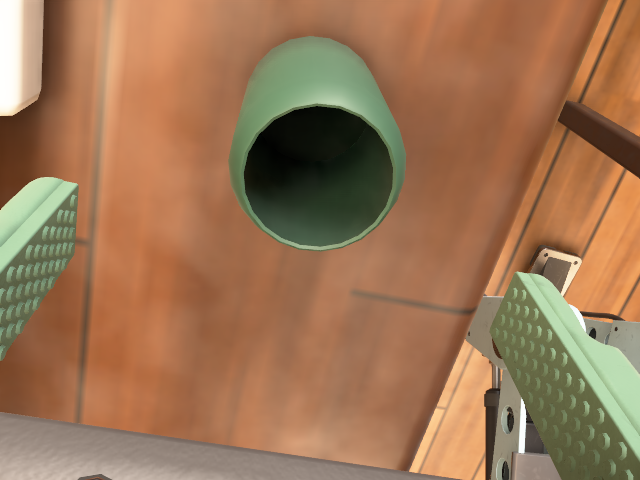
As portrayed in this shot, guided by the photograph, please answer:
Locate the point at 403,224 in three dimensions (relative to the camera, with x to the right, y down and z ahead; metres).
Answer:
(0.044, -0.008, 0.311)

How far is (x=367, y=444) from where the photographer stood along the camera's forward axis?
0.381m

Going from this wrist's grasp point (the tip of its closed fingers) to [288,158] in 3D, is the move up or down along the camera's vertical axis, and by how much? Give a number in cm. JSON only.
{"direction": "up", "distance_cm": 4.5}

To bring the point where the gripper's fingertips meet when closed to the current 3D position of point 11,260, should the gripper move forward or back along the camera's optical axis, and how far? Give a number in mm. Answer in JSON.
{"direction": "back", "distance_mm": 45}

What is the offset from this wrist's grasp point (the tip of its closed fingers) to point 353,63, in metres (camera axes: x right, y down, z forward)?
(0.018, -0.074, 0.077)

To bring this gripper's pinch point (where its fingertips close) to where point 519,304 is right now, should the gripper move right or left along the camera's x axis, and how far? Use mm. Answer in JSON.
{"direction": "right", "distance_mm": 55}

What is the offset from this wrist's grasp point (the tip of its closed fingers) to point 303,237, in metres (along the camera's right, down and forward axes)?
(-0.001, -0.007, 0.063)

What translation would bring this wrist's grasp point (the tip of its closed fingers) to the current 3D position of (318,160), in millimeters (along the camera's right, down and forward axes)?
(4, -45, 138)

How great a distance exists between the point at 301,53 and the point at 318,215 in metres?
0.063

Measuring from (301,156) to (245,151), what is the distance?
10.5cm

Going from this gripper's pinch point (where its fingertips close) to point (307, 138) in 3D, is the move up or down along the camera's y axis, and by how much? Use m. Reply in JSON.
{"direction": "up", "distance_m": 0.054}

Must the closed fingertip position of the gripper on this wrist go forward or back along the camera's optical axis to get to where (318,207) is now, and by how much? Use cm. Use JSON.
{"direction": "forward", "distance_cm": 9.0}

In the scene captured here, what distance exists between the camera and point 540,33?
27.0 cm

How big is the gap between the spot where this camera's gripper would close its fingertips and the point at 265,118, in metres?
0.054

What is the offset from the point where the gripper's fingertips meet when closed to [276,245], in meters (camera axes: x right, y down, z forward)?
(-0.018, -0.003, 0.162)

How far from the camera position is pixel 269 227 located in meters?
0.211

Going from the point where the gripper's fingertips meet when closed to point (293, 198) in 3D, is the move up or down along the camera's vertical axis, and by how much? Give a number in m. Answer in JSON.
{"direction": "up", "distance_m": 0.023}

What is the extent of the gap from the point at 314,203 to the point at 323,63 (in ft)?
0.194

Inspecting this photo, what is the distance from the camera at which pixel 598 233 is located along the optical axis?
3.879ft

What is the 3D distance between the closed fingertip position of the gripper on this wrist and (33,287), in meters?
0.062
